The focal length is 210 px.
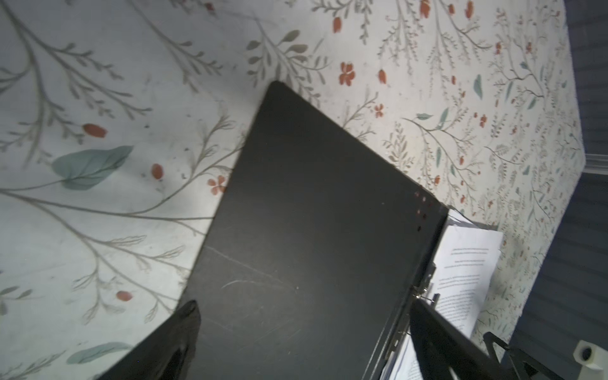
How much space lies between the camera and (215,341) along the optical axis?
15.7 cm

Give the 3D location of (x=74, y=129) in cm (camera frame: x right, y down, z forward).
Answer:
(-10.9, -2.7, 10.1)

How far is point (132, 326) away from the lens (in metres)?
0.130

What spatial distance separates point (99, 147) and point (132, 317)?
0.310 feet

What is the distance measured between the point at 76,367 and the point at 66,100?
0.446 feet

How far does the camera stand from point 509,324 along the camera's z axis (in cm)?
56.5

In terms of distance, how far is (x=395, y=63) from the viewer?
0.189 m

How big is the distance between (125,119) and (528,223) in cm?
69.2

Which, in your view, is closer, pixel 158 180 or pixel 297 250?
pixel 158 180

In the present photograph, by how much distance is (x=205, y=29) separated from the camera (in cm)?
11.7

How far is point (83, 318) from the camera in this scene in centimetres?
11.7

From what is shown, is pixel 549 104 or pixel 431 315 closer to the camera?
pixel 431 315

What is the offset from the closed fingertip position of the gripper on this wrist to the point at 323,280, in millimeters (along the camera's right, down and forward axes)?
(18, 26, 102)

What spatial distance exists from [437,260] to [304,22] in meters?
0.288

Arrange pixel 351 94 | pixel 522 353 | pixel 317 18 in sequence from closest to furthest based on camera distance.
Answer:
pixel 317 18, pixel 351 94, pixel 522 353

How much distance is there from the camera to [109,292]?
12.1 centimetres

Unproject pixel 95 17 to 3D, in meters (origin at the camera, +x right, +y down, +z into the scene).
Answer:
(-0.095, -0.073, 0.096)

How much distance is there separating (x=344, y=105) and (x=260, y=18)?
0.080 metres

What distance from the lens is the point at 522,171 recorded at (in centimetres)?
39.0

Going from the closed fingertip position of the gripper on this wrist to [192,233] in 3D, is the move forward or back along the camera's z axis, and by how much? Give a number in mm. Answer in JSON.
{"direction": "forward", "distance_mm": 42}

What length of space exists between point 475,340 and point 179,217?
623mm

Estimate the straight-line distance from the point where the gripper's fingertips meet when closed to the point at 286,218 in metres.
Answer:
0.078

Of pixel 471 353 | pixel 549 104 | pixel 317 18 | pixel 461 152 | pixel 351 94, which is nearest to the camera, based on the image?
pixel 471 353

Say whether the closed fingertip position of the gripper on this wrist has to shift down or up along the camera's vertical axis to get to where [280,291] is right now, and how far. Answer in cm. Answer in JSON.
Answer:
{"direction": "down", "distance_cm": 2.7}

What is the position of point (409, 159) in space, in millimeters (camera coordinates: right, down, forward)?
(112, -30, 226)

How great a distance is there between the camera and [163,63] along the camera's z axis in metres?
0.112

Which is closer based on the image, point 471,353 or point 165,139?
point 471,353
